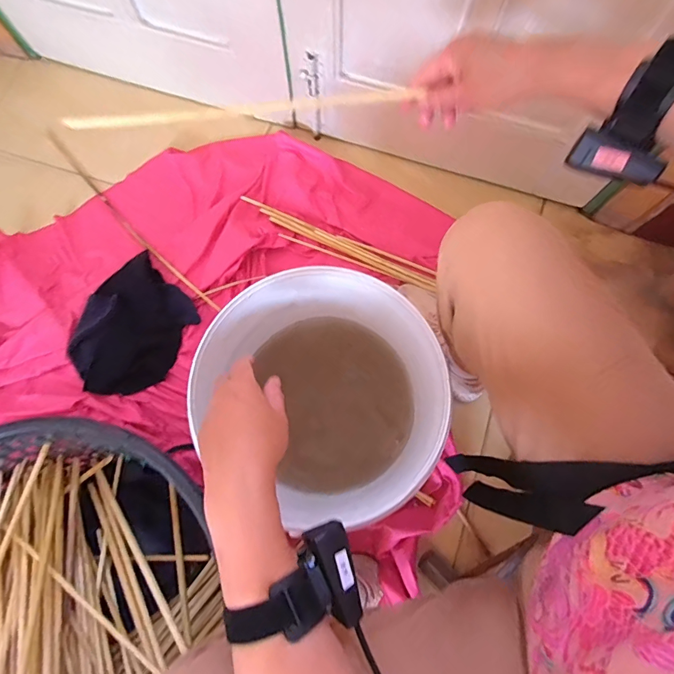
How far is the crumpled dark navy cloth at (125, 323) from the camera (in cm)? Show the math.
Edge pixels: (83, 389), (186, 294)
Actual size ~ 25.0 cm
Apparent size = sqrt((186 - 83)**2 + (389 - 294)**2) = 140 px
Focal length ~ 420 px
Depth = focal length * actual size / apparent size = 420 * 25.0 / 140 = 75.0 cm
